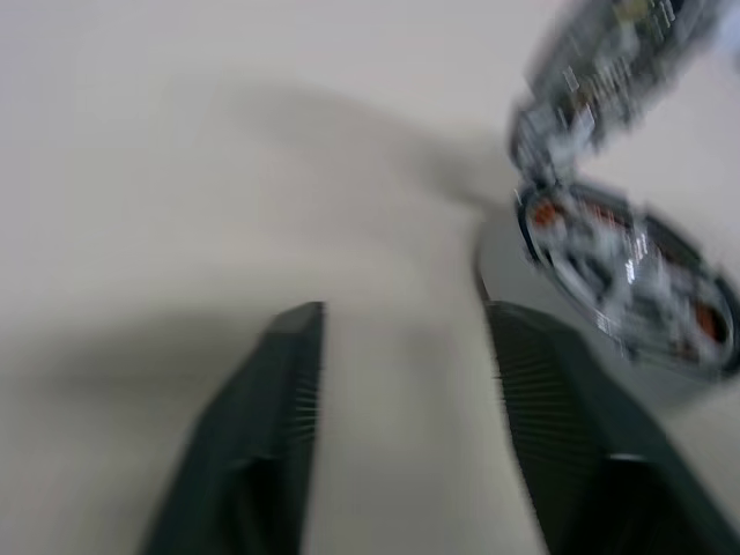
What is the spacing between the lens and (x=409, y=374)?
11.8cm

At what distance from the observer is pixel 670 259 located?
0.176 metres

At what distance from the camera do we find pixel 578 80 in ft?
0.502

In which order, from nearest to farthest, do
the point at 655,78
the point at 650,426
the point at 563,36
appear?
the point at 650,426 → the point at 563,36 → the point at 655,78

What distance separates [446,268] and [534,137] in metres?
0.055

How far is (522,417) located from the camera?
0.266 feet

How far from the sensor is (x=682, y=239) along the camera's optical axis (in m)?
0.187

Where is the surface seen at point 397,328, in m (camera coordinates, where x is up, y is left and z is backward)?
(-0.015, -0.008, -0.136)

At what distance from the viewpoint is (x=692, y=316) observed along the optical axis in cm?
15.8

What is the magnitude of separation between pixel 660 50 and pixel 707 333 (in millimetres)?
100

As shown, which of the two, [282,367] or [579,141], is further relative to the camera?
[579,141]

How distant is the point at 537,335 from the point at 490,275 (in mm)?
88

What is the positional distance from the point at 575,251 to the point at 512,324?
0.283 ft

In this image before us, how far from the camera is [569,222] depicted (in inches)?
6.71

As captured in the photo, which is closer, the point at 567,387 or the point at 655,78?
the point at 567,387

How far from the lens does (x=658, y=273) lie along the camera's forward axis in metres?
0.169

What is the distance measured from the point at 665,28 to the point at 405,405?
0.152m

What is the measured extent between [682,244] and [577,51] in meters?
0.096

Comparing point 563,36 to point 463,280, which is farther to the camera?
point 463,280

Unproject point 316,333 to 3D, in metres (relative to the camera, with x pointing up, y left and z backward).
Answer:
(-0.011, 0.010, -0.089)

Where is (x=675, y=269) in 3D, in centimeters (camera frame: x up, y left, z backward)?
(0.4, -11.7, -17.4)

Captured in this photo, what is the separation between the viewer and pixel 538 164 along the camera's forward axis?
0.561 ft

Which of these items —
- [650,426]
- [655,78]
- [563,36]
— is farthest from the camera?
[655,78]
